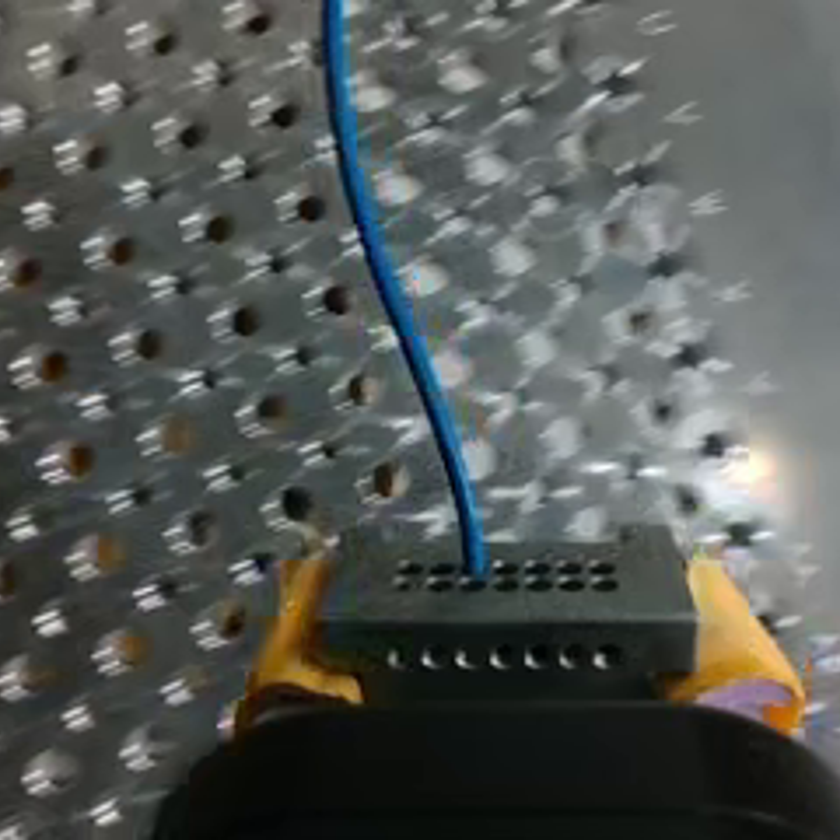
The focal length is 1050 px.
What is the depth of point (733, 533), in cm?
22.4
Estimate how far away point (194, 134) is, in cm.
21.7
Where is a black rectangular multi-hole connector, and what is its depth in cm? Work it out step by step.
Position in the image: (572, 624)
Edges: (319, 615), (694, 611)
Apparent span = √((694 - 319)² + (615 - 611)²) = 375 px
Real span ≈ 3.9 cm
Distance from the camera = focal length · real span / apparent span = 1050 · 3.9 / 375 = 10.9 cm
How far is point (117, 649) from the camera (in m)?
0.21
